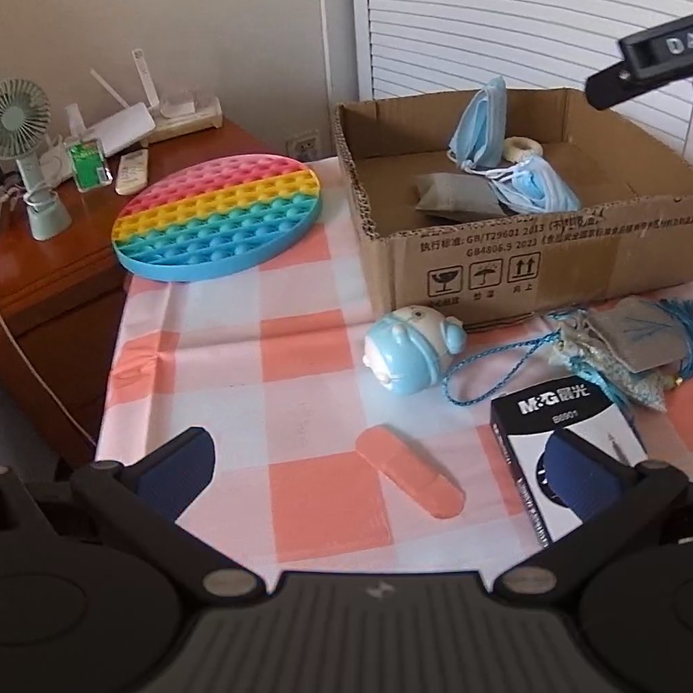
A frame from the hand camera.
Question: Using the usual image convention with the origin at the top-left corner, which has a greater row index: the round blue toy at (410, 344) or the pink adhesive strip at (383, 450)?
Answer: the pink adhesive strip

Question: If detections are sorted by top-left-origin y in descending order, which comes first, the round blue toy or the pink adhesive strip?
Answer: the pink adhesive strip

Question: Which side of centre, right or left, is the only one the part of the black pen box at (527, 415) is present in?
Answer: right

